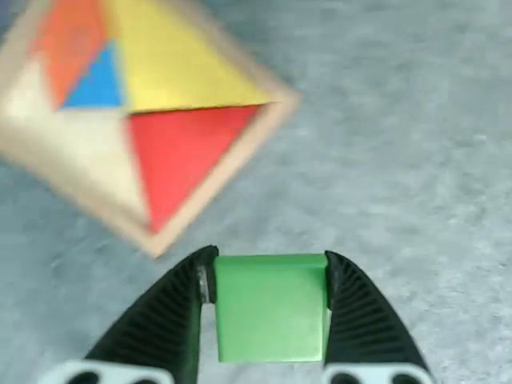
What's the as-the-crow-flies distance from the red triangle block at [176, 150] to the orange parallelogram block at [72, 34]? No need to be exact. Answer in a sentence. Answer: The segment joining the red triangle block at [176, 150] and the orange parallelogram block at [72, 34] has a length of 0.07 metres.
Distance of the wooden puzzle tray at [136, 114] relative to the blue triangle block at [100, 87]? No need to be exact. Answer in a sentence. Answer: A string stretched from the blue triangle block at [100, 87] to the wooden puzzle tray at [136, 114] would measure 0.02 metres.
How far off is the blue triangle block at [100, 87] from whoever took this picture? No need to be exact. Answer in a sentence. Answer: The range from the camera to the blue triangle block at [100, 87] is 0.18 metres.
